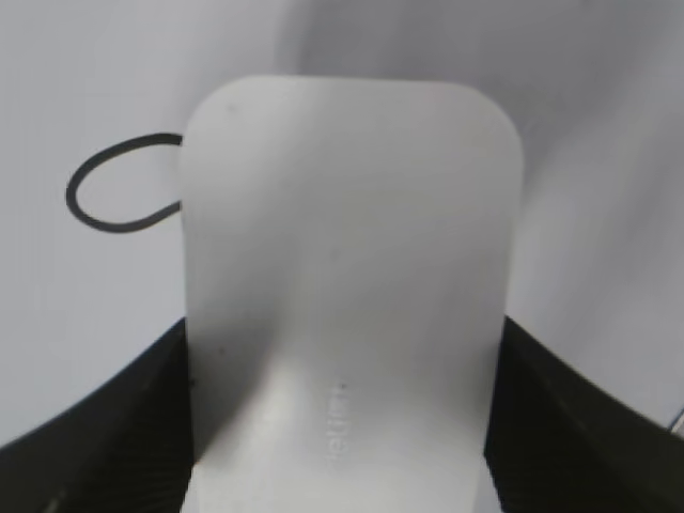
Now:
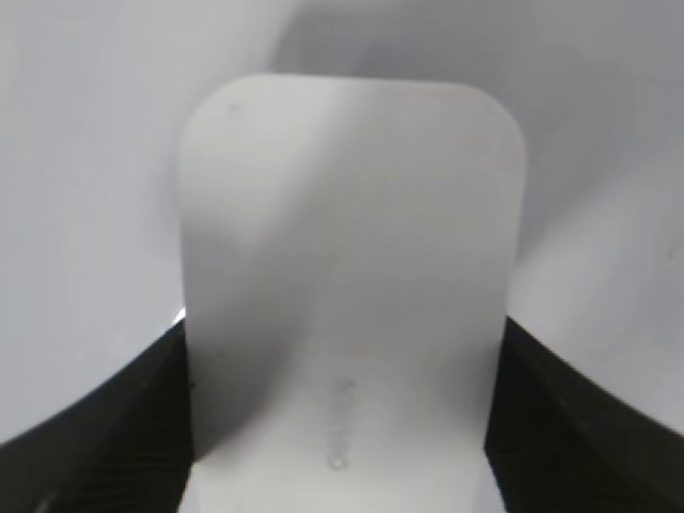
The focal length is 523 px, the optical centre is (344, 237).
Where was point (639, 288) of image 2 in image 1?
[574, 78]
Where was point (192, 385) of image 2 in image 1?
on the gripper
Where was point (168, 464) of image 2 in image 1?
on the gripper
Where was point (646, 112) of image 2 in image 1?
out of view
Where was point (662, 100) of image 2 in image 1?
out of view
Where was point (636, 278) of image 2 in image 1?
[569, 67]
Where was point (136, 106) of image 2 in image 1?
out of view
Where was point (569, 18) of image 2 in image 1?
out of view
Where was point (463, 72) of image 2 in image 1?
out of view
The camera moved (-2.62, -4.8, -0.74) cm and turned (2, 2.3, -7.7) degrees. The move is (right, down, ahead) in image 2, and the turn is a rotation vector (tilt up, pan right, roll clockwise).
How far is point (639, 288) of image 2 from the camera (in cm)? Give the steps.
Same point in image 1: (574, 78)
Lens distortion: small
Corrected for the turn = (574, 78) rotated by (-2, -2.3, 7.7) degrees = (565, 130)
Shift in y = 130 - 288 = -158 px
Pixels from centre = 130 - 237 = -107 px
Depth = (focal length * move down - pixels from centre * move ahead) / shift = (523 * (-4.8) - (-107) * (-0.74)) / (-158) = (-2510.4 - 79.18) / (-158) = -2589.58 / (-158) = 16.4 cm
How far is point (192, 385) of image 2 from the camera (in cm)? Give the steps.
Same point in image 1: it moves with the camera, so can't triangulate
Estimated depth ≈ 10.2 cm
